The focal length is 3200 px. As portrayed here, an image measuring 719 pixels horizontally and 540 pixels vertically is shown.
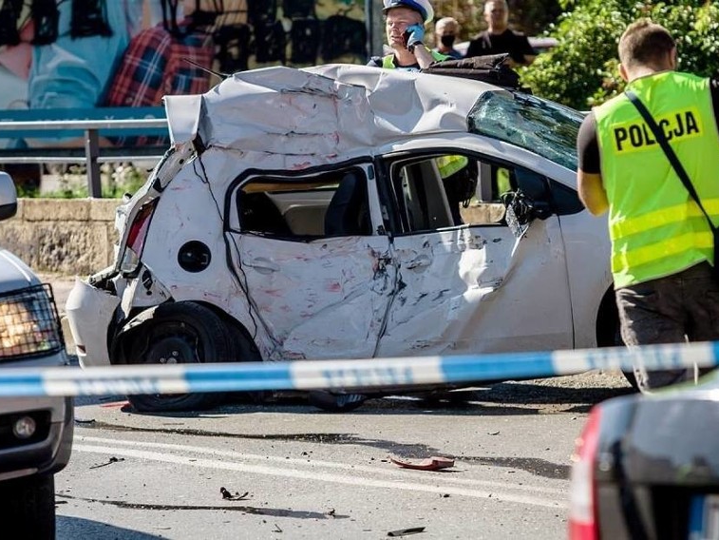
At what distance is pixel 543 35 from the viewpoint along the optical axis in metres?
33.5

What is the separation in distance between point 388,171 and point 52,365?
21.5 feet

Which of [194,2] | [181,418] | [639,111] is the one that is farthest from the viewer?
[194,2]

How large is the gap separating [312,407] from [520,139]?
1.99m

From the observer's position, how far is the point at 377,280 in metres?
17.0

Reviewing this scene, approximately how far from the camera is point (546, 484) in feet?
43.3

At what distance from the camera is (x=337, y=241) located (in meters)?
17.1

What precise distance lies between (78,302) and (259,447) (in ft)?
9.45

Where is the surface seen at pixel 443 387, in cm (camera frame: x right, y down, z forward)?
(43, 60, 1637)

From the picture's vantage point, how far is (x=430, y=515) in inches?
484

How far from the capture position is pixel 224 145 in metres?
17.5

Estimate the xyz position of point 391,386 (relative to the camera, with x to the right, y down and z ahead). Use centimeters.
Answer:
(16, 59, 1634)

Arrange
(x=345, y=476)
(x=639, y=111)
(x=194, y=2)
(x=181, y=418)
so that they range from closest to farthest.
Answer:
(x=639, y=111) < (x=345, y=476) < (x=181, y=418) < (x=194, y=2)

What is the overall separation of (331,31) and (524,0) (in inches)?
518

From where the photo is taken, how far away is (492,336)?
1648 centimetres

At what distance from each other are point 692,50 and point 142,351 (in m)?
9.90

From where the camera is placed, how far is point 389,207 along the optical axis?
17.1 m

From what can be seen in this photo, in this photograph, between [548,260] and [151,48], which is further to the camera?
[151,48]

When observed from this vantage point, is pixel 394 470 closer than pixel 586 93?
Yes

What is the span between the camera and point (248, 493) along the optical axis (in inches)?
524

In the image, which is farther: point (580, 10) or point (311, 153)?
point (580, 10)

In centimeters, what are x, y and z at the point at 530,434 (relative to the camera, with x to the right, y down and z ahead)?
(83, 80, 1546)

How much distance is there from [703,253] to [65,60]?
84.4 ft
